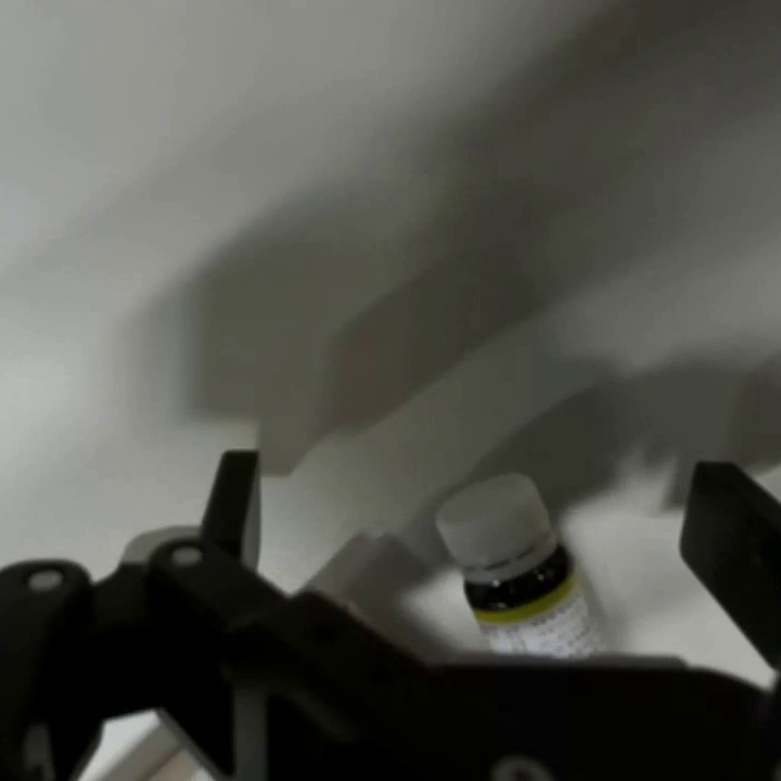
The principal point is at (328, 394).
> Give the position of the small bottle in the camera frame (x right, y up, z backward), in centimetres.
(3.8, -3.9, -15.5)
